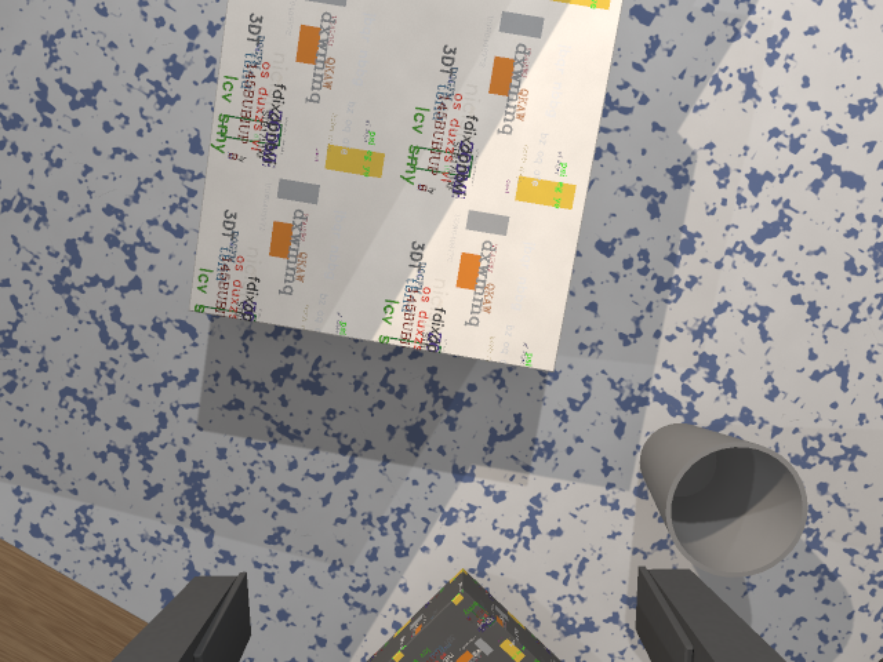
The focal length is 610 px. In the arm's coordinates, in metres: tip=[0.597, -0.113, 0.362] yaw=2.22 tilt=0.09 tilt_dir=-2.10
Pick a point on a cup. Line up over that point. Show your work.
Cup: pixel (725, 498)
Spot straight below the gripper: (455, 343)
Offset right in the image ≈ 0.186 m
Offset up in the image ≈ -0.106 m
Image right, in the arm's axes = (cos(yaw), sin(yaw)) = (cos(2.22), sin(2.22)) = (-0.605, 0.797)
Image up, in the arm's axes = (-sin(yaw), cos(yaw)) = (-0.797, -0.605)
Move = offset right · image right + offset up · image up = 0.186 · (-0.605, 0.797) + (-0.106) · (-0.797, -0.605) = (-0.028, 0.212) m
Goal = tip + move = (0.597, -0.113) + (-0.028, 0.212) = (0.569, 0.099) m
Length of the move = √((-0.028)² + 0.212²) = 0.214 m
Already lined up (within 0.02 m)? 0.214 ≥ 0.02, so no
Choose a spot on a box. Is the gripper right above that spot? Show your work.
Box: pixel (404, 170)
Spot straight below the gripper: (455, 343)
Offset right in the image ≈ -0.027 m
Offset up in the image ≈ 0.110 m
Image right, in the arm's axes = (cos(yaw), sin(yaw)) = (cos(2.22), sin(2.22)) = (-0.605, 0.797)
Image up, in the arm's axes = (-sin(yaw), cos(yaw)) = (-0.797, -0.605)
Move = offset right · image right + offset up · image up = -0.027 · (-0.605, 0.797) + 0.110 · (-0.797, -0.605) = (-0.071, -0.088) m
Goal = tip + move = (0.597, -0.113) + (-0.071, -0.088) = (0.526, -0.201) m
Length of the move = √((-0.071)² + (-0.088)²) = 0.113 m
Lined up (within 0.02 m)? 0.113 ≥ 0.02, so no
